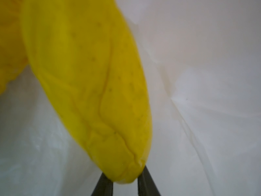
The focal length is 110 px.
Estimate the camera's range to the spot at <113, 160>. Use mm.
Answer:
Maybe 87 mm.
What is the distance between the camera and the spot at <98, 177> in mm?
Answer:
Around 111 mm.
Along the viewing direction, how far away is the spot at <103, 166> in mm?
Answer:
I'd say 85 mm.
